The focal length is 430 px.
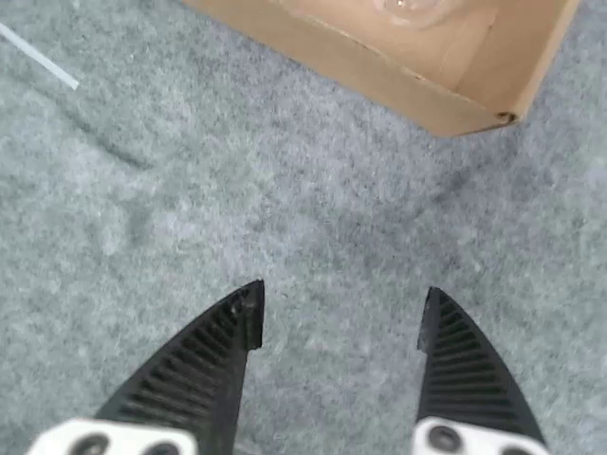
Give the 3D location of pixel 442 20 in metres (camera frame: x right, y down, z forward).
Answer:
(0.058, -0.093, 0.192)

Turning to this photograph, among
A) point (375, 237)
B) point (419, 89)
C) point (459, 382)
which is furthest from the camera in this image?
point (375, 237)

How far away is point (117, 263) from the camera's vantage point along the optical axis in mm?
184

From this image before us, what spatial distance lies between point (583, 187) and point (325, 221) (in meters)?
0.128

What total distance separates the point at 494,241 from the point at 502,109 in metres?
0.078

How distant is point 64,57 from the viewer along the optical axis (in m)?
0.174

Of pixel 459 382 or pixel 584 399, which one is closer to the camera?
pixel 459 382

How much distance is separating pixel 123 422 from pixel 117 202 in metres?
0.123

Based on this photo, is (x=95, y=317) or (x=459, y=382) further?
(x=95, y=317)

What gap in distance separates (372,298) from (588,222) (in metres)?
0.114

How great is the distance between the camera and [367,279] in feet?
0.655

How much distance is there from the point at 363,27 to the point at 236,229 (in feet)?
0.345

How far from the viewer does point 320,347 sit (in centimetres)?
20.0

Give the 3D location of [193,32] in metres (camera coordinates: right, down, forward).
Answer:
(-0.050, -0.082, 0.180)

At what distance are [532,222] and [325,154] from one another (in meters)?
0.106

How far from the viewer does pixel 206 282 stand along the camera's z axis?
19.0 centimetres

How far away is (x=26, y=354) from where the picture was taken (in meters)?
0.183

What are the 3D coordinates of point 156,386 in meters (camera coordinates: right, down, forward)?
(-0.032, 0.033, 0.090)

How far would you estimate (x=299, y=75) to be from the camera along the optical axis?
0.615 ft

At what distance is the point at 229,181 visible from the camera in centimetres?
18.8

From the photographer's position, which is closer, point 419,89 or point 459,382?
point 459,382

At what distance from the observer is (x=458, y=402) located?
0.087 m

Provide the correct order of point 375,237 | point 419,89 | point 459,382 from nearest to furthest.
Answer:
point 459,382, point 419,89, point 375,237
